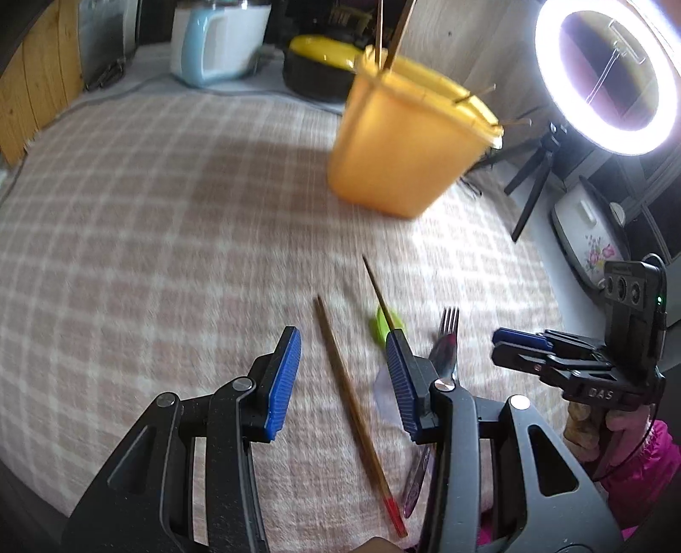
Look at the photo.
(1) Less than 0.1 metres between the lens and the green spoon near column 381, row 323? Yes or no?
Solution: no
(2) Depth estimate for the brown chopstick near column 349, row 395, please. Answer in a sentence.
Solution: The brown chopstick near column 349, row 395 appears at a camera distance of 17.5 centimetres.
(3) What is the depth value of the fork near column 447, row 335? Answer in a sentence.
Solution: From where the picture was taken, the fork near column 447, row 335 is about 21.0 centimetres away.
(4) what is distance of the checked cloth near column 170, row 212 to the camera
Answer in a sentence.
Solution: Seen from the camera, the checked cloth near column 170, row 212 lies at a depth of 19.3 centimetres.
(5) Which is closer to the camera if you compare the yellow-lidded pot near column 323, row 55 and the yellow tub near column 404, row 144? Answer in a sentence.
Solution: Looking at the yellow-lidded pot near column 323, row 55 and the yellow tub near column 404, row 144, what sits nearer the lens is the yellow tub.
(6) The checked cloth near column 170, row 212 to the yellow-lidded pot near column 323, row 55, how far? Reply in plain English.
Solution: Straight-line distance, the checked cloth near column 170, row 212 to the yellow-lidded pot near column 323, row 55: 30.6 centimetres.
